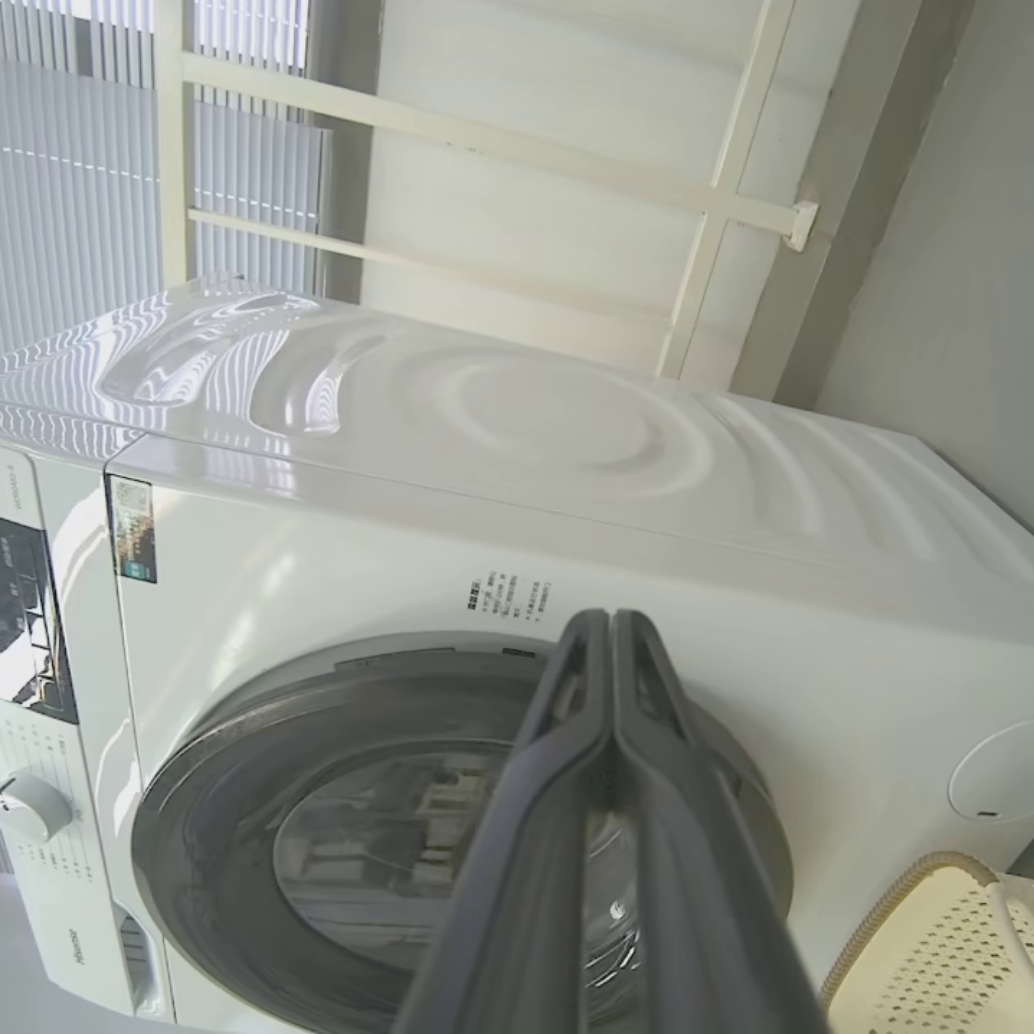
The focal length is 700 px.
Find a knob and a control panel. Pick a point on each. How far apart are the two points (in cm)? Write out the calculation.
Knob: at (25, 807), depth ≈ 46.7 cm
Control panel: at (6, 604), depth ≈ 40.1 cm
Difference in the image plane ≈ 15.6 cm
Depth difference = 46.7 - 40.1 = 6.6 cm
Total distance = √(difference in the image plane² + depth difference²) = √(15.6² + 6.6²) = 16.9 cm
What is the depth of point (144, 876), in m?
0.436
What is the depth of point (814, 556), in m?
0.451
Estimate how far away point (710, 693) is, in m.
0.431
